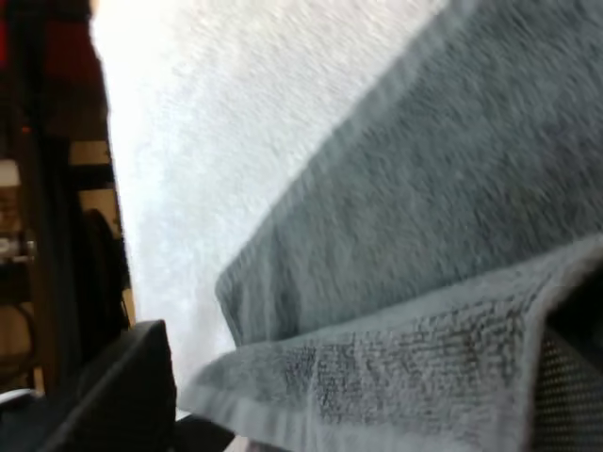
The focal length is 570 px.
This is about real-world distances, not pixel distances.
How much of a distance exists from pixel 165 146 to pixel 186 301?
122mm

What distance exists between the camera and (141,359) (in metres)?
0.094

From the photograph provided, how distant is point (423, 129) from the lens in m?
0.189

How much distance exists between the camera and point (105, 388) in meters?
0.082

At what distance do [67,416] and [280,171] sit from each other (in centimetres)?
21.8

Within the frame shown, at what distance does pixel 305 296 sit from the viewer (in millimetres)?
257

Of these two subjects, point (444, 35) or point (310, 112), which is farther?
point (310, 112)

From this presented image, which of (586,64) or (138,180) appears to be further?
(138,180)

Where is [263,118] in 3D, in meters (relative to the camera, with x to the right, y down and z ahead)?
(-0.023, -0.060, 0.296)

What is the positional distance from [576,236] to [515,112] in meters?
0.037

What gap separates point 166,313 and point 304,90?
0.966 feet

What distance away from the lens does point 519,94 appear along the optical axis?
0.154m

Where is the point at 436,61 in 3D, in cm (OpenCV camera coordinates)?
(4.1, -5.5, 18.2)

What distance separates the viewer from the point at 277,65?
27.7 centimetres

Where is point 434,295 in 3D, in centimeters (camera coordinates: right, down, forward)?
(4.0, 1.9, 18.0)

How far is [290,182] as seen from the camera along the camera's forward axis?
0.276 metres

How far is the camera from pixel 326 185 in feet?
0.777

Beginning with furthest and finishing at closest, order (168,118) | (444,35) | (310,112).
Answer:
(168,118)
(310,112)
(444,35)

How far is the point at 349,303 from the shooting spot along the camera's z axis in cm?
22.8

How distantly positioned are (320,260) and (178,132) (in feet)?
0.710

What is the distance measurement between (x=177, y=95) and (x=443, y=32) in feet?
0.885

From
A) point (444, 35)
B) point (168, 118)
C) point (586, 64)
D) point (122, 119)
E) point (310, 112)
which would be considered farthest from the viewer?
point (122, 119)

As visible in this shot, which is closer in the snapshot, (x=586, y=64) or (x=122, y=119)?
(x=586, y=64)
